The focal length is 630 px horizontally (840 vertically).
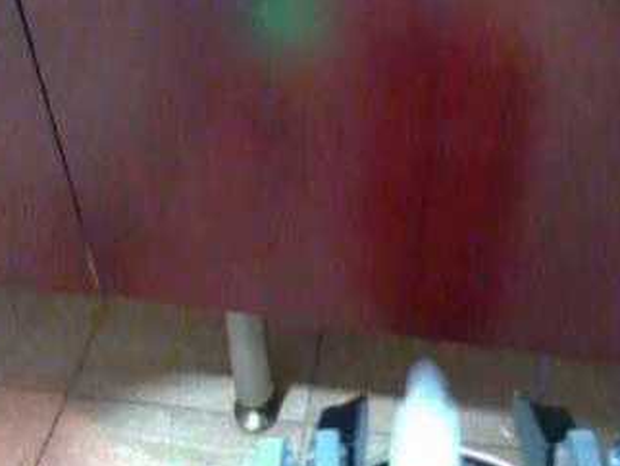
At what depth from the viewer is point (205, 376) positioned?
0.843 metres

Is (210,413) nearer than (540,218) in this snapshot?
No

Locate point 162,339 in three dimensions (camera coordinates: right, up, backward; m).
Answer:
(-0.189, -0.106, -0.874)

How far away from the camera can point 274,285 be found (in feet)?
2.066

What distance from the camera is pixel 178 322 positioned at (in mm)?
891

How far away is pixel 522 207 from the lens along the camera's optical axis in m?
0.526

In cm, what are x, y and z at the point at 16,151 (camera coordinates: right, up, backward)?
(-24.5, 5.2, -57.8)

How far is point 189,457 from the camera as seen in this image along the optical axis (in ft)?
2.545

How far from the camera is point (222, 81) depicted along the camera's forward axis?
20.14 inches

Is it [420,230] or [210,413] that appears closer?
[420,230]

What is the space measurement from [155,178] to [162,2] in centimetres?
13.4

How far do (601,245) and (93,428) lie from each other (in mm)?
605

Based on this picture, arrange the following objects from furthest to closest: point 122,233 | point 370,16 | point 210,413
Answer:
point 210,413 → point 122,233 → point 370,16

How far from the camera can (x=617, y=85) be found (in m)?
0.450

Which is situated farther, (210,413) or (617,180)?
(210,413)

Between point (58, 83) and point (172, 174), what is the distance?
101 millimetres

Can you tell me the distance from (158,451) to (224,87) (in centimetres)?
40.2

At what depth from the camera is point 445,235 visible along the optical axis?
55.9 cm

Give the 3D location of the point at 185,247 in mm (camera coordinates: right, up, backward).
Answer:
(-113, -10, -618)

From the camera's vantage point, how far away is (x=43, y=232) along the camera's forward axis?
627mm

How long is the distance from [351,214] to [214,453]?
1.101ft

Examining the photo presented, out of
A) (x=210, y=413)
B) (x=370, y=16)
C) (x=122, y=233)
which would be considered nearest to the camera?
(x=370, y=16)

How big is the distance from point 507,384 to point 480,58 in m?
0.469
